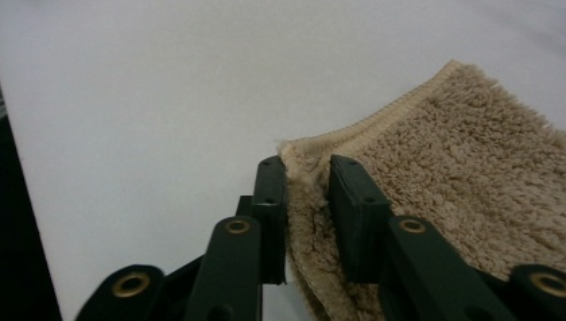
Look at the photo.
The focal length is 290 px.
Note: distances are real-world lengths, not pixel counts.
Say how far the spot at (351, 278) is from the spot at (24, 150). 19.8 centimeters
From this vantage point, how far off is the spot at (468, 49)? 17.2 centimeters
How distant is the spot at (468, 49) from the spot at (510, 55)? 2.2 centimeters
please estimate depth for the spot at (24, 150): 17.1 centimeters
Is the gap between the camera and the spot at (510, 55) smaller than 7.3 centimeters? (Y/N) N
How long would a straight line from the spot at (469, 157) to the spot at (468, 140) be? 0.9 centimeters
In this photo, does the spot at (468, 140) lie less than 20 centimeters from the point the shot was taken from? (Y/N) Y
